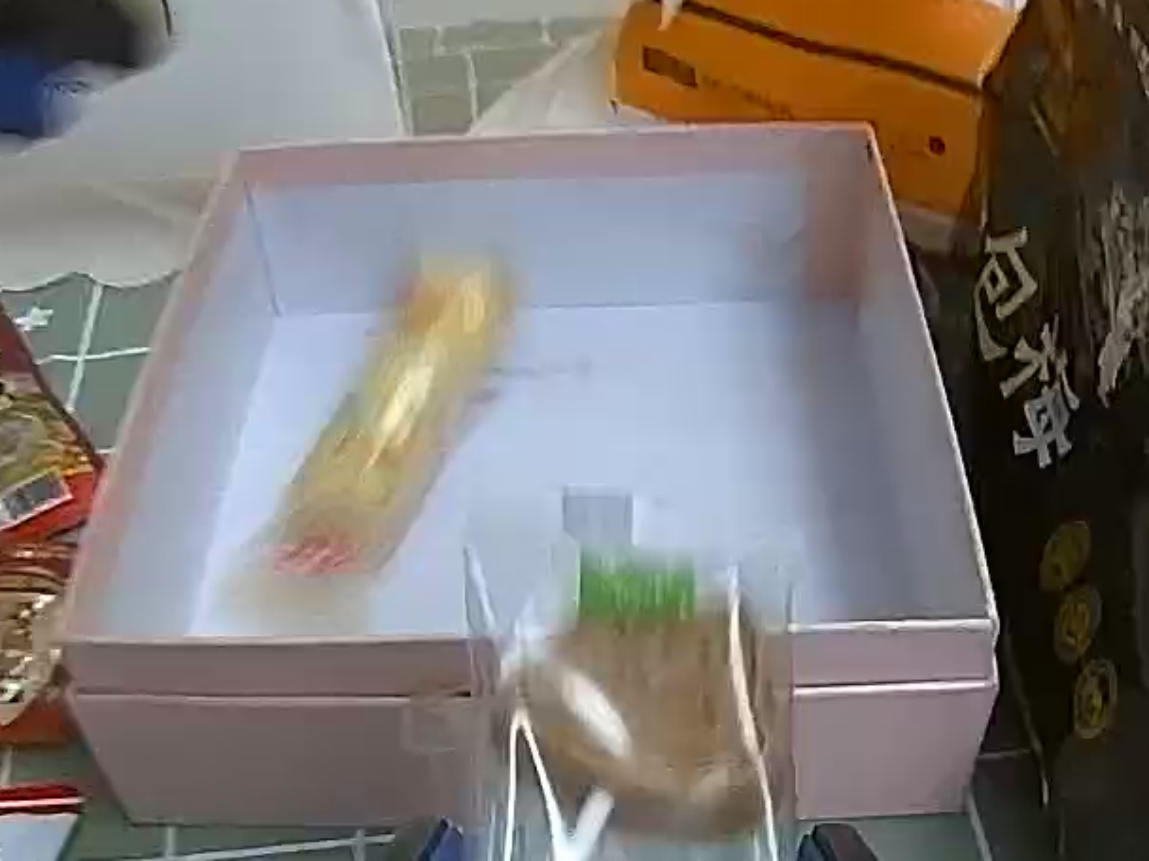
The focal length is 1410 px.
Say someone nudges the pink open box at (851, 648) straight away from the middle of the picture. Would it slide right or left?

Right

Would a gripper entering from the left border of the photo reach the pink open box at (851, 648) sooner than one entering from the right border?

No

Sweeping sideways from the photo's centre, which direction gets you to the yellow rice-cracker bar before you hit the edge, left or right?

Left

If you stood in front of the camera facing into its lens, which hand would be on the side of the orange tissue box at (826, 55): left or right?

Left

